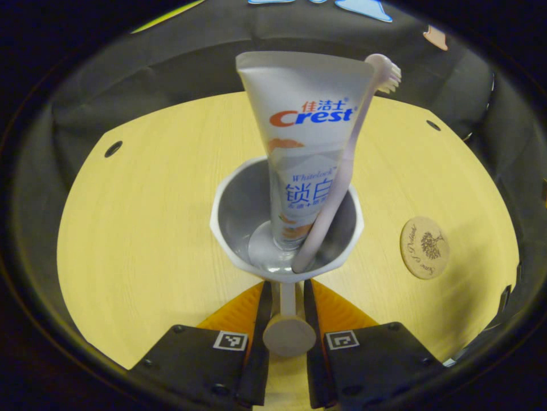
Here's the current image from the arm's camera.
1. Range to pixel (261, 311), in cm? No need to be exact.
10
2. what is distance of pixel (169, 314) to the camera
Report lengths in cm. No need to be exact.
15
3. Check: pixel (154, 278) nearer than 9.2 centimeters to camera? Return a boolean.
false
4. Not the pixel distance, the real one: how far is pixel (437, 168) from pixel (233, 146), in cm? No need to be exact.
42
